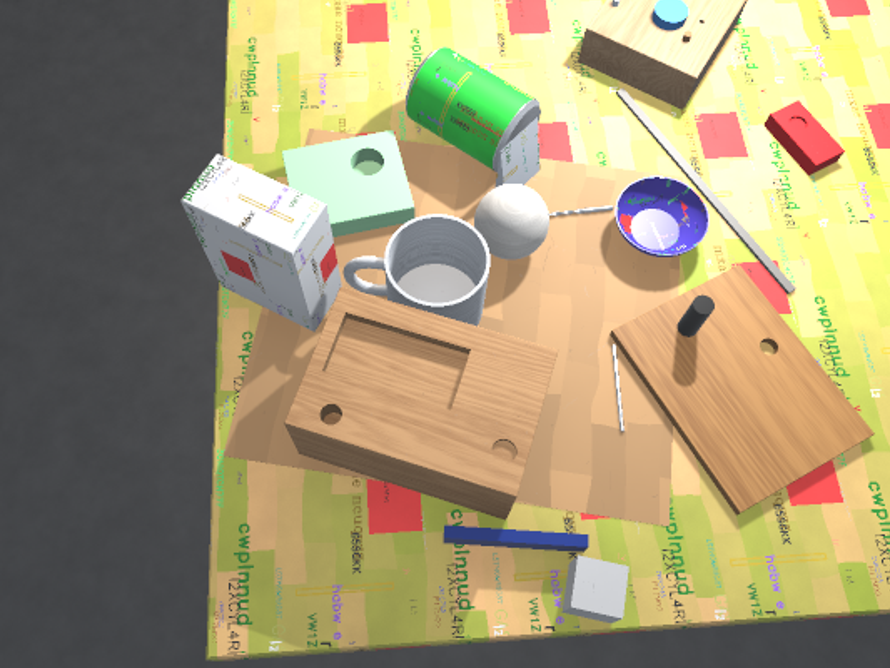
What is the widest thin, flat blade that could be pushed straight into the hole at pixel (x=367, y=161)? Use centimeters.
3
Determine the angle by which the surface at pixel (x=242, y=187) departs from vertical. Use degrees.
90
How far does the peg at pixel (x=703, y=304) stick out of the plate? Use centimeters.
4
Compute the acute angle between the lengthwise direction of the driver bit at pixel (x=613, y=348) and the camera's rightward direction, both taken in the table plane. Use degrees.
89
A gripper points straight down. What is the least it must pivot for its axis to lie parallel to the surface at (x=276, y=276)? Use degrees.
0
